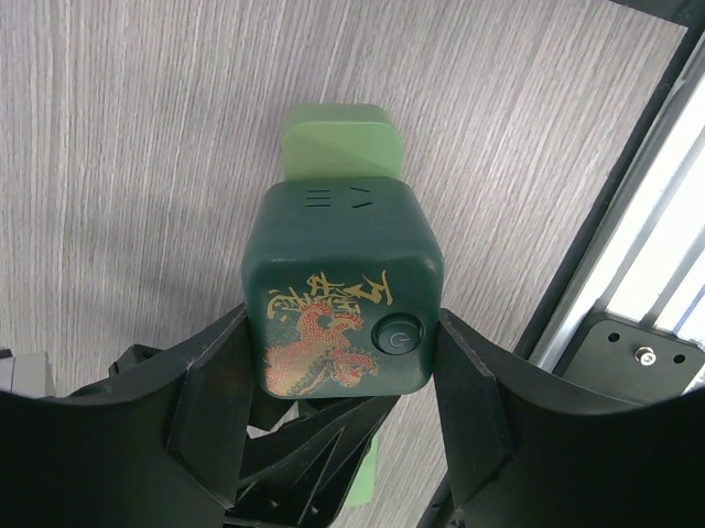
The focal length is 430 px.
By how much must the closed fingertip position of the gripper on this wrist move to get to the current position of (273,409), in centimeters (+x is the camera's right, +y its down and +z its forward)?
(-4.4, 6.8, 10.2)

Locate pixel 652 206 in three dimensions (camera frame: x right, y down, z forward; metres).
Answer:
(0.156, -0.030, 0.223)

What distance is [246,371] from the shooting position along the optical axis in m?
0.116

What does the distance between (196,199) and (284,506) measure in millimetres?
167

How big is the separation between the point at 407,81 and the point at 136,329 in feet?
0.745

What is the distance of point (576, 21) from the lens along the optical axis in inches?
7.77

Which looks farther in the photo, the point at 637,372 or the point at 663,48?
the point at 637,372

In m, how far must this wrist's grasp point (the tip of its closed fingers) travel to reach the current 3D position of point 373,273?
0.037

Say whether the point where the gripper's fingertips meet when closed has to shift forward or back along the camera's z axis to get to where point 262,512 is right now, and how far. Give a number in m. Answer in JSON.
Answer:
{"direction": "forward", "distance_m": 0.035}

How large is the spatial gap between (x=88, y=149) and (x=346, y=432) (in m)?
0.211

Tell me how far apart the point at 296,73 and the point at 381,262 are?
14.4 cm

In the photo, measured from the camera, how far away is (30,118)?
23.8cm

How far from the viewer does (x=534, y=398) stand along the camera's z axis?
0.069 m

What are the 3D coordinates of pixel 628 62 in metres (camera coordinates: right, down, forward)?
(0.129, -0.095, 0.201)

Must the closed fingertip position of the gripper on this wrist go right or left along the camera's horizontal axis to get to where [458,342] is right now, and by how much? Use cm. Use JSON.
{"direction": "right", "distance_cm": 2.8}

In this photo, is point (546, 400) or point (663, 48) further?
point (663, 48)

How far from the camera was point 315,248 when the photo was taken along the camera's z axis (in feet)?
0.384

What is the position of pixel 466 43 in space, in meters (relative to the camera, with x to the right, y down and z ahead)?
(0.054, -0.105, 0.205)

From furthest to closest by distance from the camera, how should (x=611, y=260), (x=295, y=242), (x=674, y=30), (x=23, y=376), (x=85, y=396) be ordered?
(x=611, y=260)
(x=674, y=30)
(x=23, y=376)
(x=295, y=242)
(x=85, y=396)

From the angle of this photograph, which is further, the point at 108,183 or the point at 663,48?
the point at 108,183

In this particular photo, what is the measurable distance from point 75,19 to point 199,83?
6.9 cm

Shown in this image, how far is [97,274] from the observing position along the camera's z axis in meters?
0.270

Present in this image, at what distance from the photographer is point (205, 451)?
0.279 feet

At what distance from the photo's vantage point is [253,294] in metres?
0.118

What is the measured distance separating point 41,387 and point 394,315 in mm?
127

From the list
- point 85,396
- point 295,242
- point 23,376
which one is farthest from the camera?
point 23,376

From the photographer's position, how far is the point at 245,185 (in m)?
0.241
